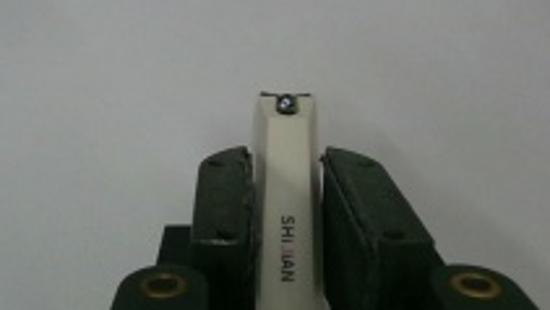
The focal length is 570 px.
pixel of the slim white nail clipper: (285,267)
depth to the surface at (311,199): 3.8 in
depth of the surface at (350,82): 5.9 in
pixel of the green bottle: No green bottle visible
